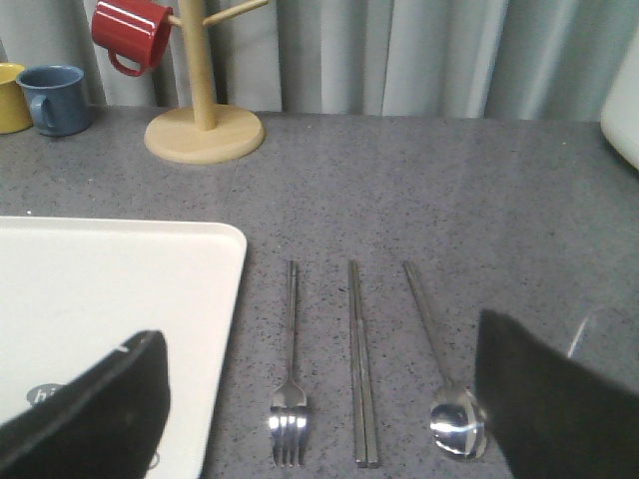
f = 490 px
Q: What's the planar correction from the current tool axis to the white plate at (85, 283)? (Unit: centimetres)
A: Left: 19.9 centimetres, down: 11.9 centimetres
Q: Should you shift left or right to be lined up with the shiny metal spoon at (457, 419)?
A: Right
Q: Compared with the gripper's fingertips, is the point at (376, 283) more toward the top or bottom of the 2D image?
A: Top
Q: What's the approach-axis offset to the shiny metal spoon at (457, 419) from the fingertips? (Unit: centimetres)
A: Approx. 16.5 centimetres
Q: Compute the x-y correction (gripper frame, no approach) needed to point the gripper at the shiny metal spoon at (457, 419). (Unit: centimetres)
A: Right: 8.9 centimetres, down: 16.3 centimetres
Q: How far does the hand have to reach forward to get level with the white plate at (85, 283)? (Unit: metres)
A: Approx. 0.273 metres
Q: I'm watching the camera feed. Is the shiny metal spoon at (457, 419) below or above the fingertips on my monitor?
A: Below
